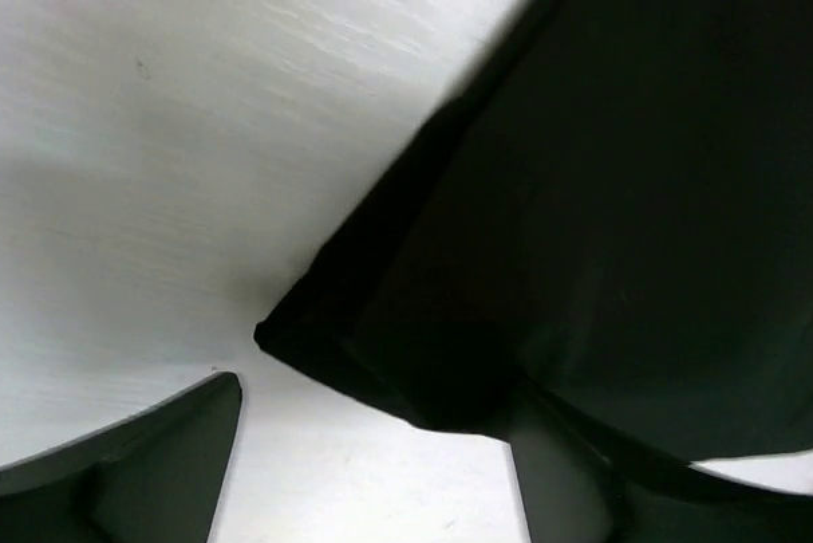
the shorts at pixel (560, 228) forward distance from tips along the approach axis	0.03 m
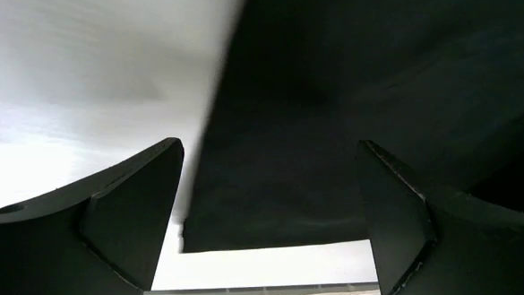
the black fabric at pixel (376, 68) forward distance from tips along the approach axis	0.05 m
